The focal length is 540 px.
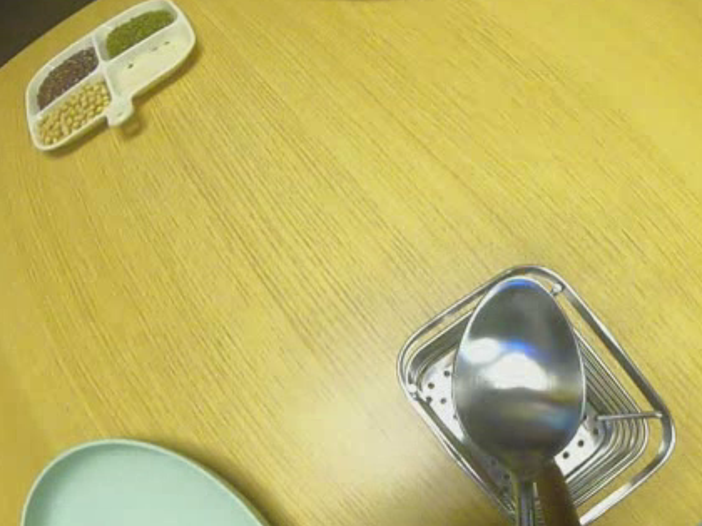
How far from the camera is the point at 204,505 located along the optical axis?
247 mm

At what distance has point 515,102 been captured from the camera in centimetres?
33.2

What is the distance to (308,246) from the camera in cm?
31.0

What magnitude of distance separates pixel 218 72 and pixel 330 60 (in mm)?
92

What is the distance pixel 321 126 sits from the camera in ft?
1.144

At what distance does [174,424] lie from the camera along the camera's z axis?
0.919ft

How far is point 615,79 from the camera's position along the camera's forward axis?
331mm

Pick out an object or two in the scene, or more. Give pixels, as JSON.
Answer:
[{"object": "wire holder", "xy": [625, 443]}, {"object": "divided snack tray", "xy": [109, 69]}]

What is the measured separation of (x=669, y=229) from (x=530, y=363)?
0.207 m

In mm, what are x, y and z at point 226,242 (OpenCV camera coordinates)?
(-76, -16, 322)

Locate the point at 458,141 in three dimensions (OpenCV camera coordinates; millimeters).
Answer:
(61, -88, 324)

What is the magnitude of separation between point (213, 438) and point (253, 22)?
37.3 cm

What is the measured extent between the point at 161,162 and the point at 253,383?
0.196m

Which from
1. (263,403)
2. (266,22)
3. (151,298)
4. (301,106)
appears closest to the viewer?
(263,403)

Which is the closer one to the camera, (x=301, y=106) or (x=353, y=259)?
(x=353, y=259)

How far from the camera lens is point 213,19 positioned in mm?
433

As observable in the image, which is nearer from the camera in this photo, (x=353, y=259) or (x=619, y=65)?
(x=353, y=259)

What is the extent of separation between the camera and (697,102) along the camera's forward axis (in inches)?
12.32
